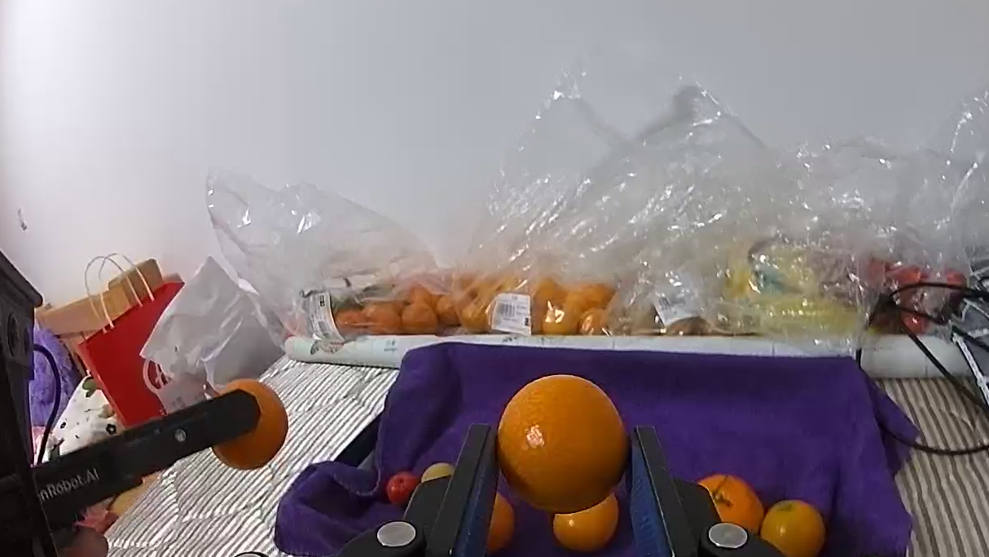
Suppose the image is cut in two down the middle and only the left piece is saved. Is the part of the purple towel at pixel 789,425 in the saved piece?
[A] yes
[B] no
B
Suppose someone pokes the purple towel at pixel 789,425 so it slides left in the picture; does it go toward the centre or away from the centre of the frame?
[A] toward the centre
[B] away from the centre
A
